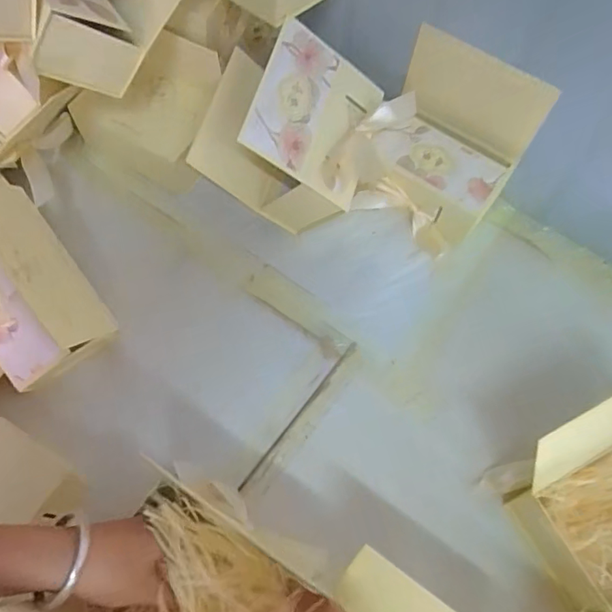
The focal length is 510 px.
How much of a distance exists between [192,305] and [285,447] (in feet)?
0.64

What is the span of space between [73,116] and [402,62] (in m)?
0.39

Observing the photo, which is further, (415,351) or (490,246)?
(490,246)

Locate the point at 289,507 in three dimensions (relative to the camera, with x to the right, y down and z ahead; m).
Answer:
(-0.015, 0.184, 0.469)

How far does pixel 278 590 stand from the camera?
37.3cm

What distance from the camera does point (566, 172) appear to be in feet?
1.94

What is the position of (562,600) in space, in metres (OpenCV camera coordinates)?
(0.215, 0.247, 0.429)

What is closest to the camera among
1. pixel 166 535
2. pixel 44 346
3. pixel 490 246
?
pixel 166 535

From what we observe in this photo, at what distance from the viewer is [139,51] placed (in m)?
0.51

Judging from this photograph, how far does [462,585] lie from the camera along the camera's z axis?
43.3 cm

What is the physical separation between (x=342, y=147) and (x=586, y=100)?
26.1 centimetres

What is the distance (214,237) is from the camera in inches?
23.61

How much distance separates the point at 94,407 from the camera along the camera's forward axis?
0.51 metres

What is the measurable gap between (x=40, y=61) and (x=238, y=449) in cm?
39.7

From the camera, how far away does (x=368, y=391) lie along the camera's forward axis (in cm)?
52.2

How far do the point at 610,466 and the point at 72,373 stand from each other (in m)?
0.52

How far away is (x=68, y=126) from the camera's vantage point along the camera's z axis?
2.067 ft

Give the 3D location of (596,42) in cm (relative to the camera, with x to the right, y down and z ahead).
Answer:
(27.9, -25.3, 49.3)

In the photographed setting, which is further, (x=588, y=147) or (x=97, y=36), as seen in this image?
(x=588, y=147)

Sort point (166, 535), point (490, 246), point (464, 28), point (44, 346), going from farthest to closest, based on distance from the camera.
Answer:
point (490, 246) → point (464, 28) → point (44, 346) → point (166, 535)

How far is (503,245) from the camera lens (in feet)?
2.03

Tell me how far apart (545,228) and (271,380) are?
38.5 cm
